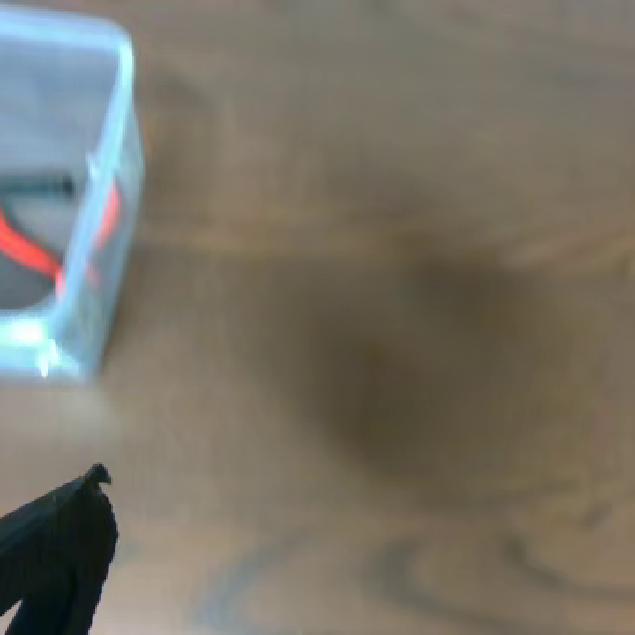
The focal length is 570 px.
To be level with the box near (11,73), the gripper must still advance 29.1 cm.
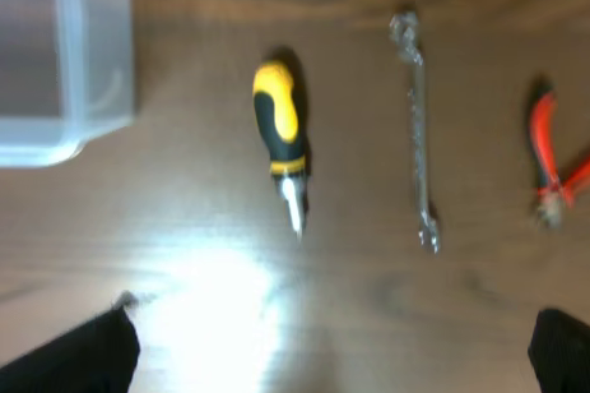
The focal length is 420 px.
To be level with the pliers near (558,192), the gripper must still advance 21.2 cm.
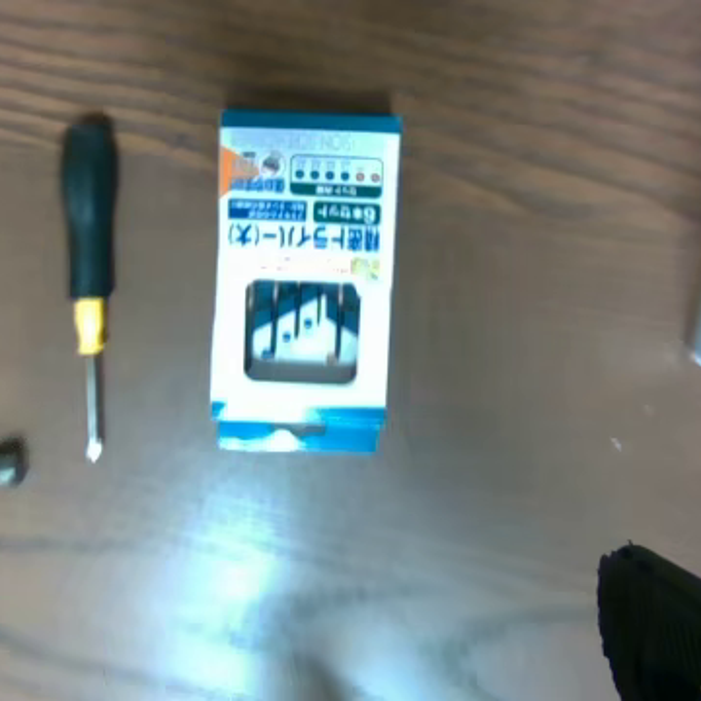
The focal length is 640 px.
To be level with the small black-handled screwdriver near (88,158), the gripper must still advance 21.3 cm.
